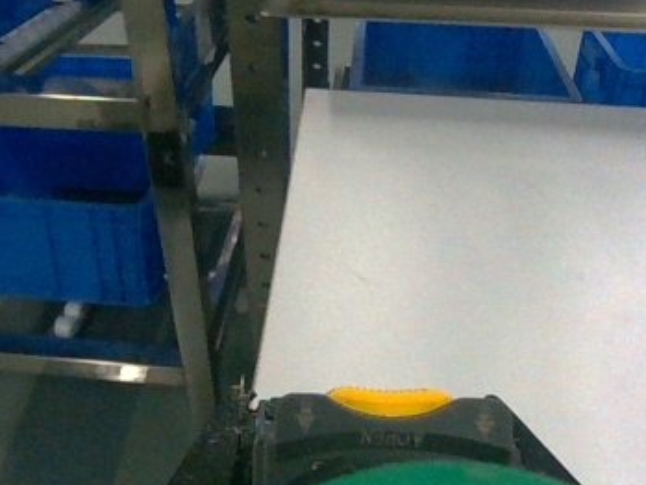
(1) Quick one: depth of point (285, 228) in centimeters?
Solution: Roughly 46.7 centimetres
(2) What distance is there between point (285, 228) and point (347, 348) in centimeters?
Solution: Roughly 10.5 centimetres
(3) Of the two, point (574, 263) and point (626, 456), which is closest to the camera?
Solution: Point (626, 456)
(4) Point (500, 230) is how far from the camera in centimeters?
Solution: Roughly 47.3 centimetres
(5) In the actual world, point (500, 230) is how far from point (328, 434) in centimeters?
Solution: Roughly 40.4 centimetres
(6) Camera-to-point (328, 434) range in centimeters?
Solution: Roughly 8.6 centimetres
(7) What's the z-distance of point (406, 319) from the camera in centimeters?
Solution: Roughly 41.2 centimetres
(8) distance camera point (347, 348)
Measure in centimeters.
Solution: Roughly 39.4 centimetres
